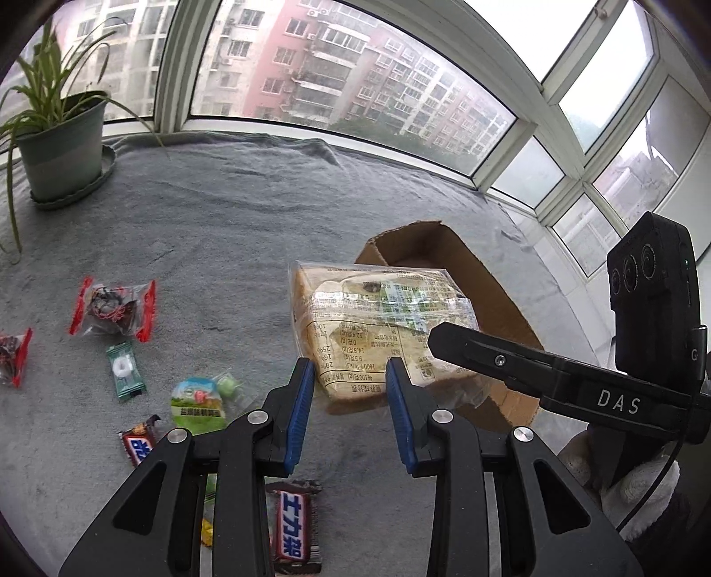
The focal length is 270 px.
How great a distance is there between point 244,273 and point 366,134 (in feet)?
1.588

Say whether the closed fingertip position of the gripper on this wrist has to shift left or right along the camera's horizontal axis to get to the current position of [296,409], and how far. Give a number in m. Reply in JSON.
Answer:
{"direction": "left", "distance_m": 0.018}

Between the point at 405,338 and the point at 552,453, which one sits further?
the point at 405,338

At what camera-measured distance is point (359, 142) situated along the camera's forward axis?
0.557m

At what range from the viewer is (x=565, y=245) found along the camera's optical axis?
113.7 cm

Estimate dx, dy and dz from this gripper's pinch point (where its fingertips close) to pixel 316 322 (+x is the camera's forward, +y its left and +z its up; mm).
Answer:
(3, 16, 21)

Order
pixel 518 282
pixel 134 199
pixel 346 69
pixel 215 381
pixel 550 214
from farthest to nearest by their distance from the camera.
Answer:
1. pixel 550 214
2. pixel 518 282
3. pixel 346 69
4. pixel 134 199
5. pixel 215 381

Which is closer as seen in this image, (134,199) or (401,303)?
(401,303)

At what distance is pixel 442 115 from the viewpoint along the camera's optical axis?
1.847ft

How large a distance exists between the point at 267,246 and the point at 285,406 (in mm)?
237

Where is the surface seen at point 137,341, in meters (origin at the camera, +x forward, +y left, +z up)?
(0.173, 0.176, -0.038)

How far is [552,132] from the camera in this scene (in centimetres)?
60.8

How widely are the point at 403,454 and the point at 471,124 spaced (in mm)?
820

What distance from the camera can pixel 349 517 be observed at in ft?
0.537

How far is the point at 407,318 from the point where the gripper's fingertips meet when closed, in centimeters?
4.7

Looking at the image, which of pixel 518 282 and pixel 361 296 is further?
pixel 518 282

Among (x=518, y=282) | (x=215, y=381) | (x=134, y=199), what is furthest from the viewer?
(x=518, y=282)

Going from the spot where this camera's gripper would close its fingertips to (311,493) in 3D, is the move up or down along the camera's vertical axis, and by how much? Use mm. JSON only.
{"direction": "down", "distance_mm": 108}

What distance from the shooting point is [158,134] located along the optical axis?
0.306 meters

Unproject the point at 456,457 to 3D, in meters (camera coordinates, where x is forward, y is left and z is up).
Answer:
(0.060, -0.028, -0.044)

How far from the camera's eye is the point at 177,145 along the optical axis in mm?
331

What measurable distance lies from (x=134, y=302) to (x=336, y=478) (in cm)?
21.3

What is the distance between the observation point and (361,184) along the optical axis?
47.0cm

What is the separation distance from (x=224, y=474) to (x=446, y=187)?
77.3 centimetres

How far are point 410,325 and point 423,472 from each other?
0.096 m

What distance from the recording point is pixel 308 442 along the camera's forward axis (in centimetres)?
19.2

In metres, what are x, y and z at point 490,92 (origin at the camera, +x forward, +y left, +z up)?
(0.506, -0.373, 0.539)
